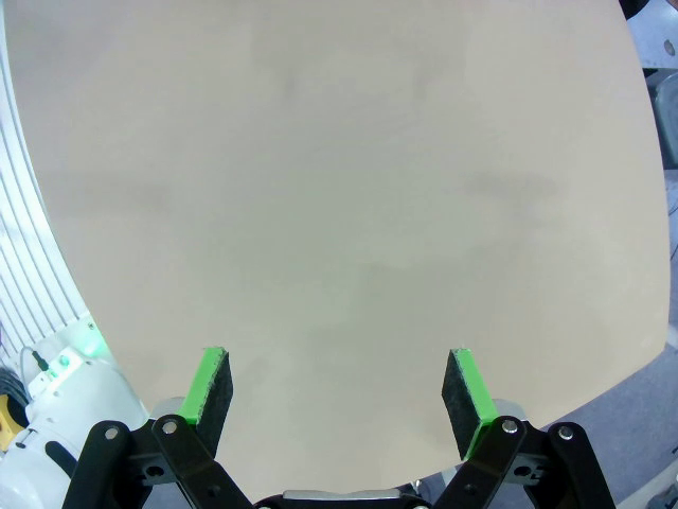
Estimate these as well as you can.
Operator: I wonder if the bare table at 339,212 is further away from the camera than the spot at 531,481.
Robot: yep
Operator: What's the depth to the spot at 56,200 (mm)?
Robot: approximately 275 millimetres
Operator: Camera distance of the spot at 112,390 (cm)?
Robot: approximately 41.8 centimetres
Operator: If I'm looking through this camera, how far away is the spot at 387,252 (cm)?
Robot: approximately 30.8 centimetres
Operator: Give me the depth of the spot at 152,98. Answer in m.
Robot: approximately 0.260 metres
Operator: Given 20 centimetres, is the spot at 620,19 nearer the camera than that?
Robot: nope
